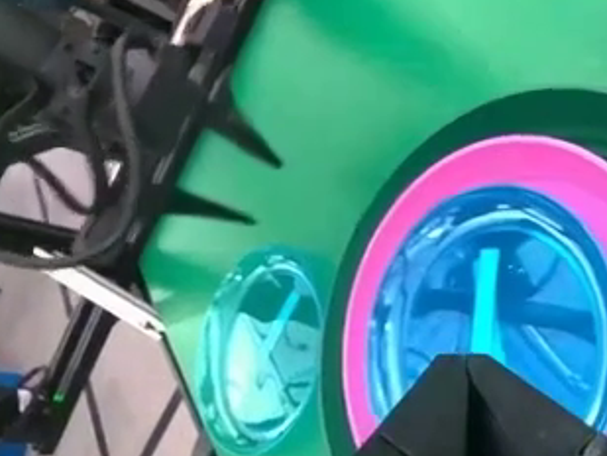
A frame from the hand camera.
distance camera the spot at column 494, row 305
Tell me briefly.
The distance from the camera to the spot at column 494, row 305 is 299 millimetres.

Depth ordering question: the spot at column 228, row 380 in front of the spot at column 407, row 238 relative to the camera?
No

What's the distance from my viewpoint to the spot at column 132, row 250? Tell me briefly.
The camera is separated from the spot at column 132, row 250 by 733 millimetres.

